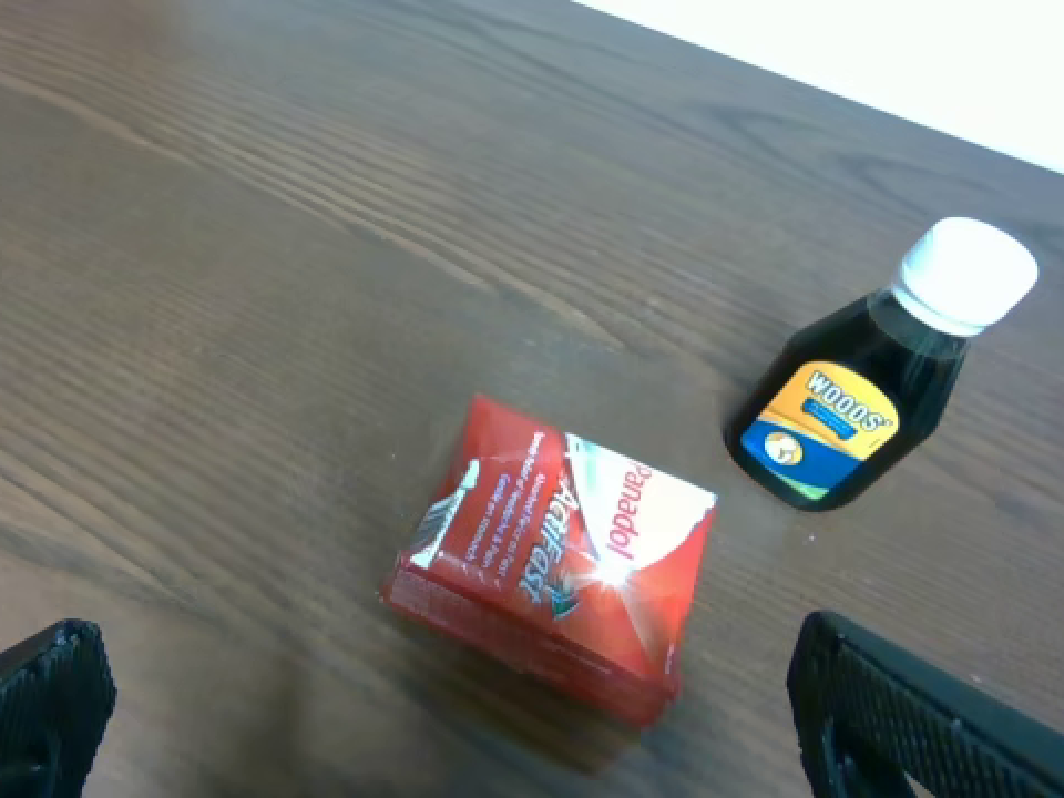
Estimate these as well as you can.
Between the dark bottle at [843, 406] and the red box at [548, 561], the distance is 11 cm.
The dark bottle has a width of 5 cm.
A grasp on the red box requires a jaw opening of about 8 cm.
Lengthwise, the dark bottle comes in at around 11 cm.
